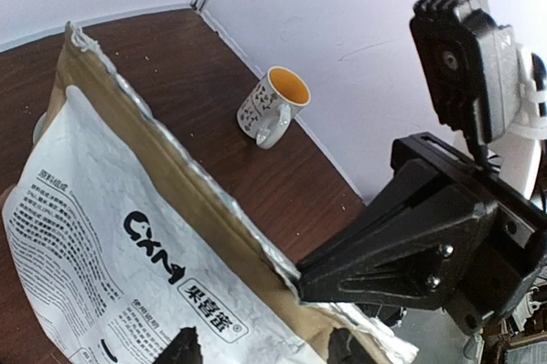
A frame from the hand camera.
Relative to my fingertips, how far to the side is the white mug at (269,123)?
7 millimeters right
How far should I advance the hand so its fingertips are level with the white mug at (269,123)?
444 millimeters
